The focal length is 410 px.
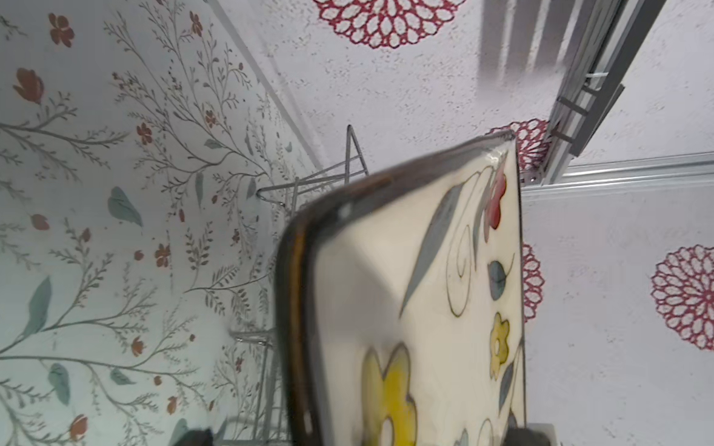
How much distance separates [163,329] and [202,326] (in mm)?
47

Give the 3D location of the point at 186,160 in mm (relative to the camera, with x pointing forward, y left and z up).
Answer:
(332, 138, 48)

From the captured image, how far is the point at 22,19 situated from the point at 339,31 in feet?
1.112

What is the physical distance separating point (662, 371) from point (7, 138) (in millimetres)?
870

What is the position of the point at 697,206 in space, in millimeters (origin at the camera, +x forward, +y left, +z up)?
(740, -623, 28)

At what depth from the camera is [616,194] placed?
2.561ft

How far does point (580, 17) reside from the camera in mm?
465

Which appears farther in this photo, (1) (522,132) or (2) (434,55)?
(1) (522,132)

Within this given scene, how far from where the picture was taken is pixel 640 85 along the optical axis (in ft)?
1.855

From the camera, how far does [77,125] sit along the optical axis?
0.235m

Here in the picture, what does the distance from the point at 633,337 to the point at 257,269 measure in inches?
25.74

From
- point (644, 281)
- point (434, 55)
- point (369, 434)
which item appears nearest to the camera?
point (369, 434)

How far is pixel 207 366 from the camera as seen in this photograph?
1.113 feet

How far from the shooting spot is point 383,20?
1.555 ft

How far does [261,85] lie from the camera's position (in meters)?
0.482

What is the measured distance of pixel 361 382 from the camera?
74 mm

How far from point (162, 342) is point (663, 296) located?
2.605 ft

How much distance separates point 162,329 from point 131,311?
33mm

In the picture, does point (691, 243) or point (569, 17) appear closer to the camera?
point (569, 17)

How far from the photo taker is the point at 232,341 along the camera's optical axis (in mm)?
379

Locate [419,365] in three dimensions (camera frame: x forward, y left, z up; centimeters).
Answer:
(10.7, -1.6, -3.5)

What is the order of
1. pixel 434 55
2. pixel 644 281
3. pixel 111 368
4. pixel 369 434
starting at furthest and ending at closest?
pixel 644 281 → pixel 434 55 → pixel 111 368 → pixel 369 434
